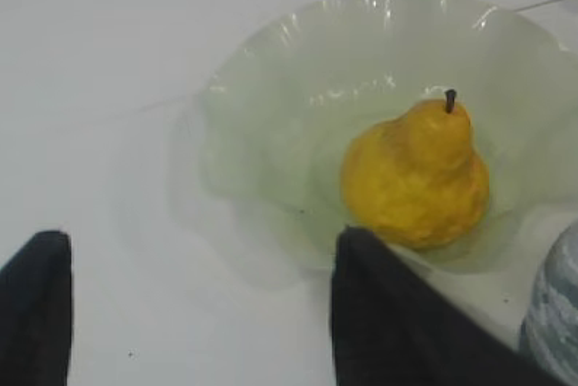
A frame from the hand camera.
How wide does the hand have to open to take the yellow pear? Tell me briefly.
I'd put it at 2.6 inches.
